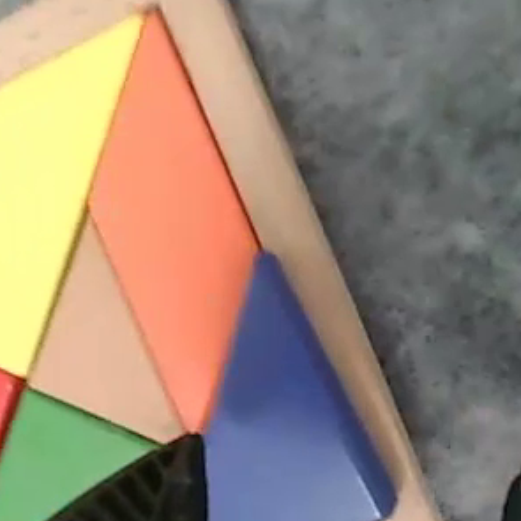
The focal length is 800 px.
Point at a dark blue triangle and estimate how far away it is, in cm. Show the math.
Position in the image: (281, 424)
Opposite edges: (209, 421), (380, 460)
Size in the image = √((380 - 209)² + (460 - 421)²) = 175 px
Actual size ≈ 3.2 cm
Distance from the camera = focal length × actual size / size in the image = 800 × 3.2 / 175 = 14.6 cm
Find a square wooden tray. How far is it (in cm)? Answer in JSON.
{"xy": [244, 142], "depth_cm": 13.9}
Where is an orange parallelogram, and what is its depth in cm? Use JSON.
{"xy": [173, 212], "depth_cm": 14.3}
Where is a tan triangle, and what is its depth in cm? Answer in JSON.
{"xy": [99, 336], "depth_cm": 15.1}
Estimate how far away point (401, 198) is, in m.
0.141
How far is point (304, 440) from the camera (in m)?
0.145
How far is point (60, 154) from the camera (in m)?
0.146
